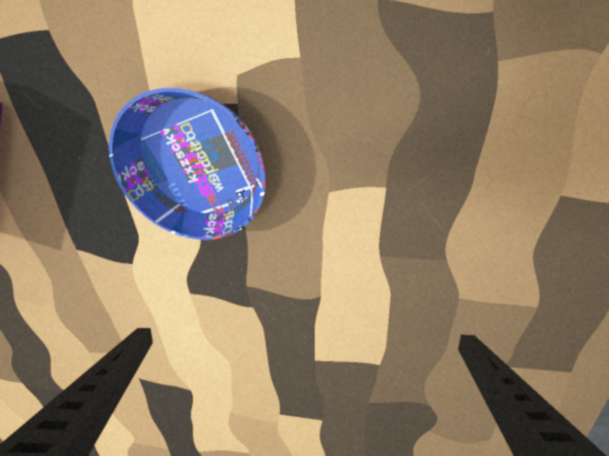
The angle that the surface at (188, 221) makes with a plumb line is 22°.
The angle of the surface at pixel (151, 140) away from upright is 90°.
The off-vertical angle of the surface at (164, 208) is 23°.
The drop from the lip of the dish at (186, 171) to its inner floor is 22 millimeters.
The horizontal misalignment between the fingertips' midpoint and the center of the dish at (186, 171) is 105 millimeters.
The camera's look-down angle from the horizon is 58°.
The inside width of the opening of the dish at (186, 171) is 105 millimeters.
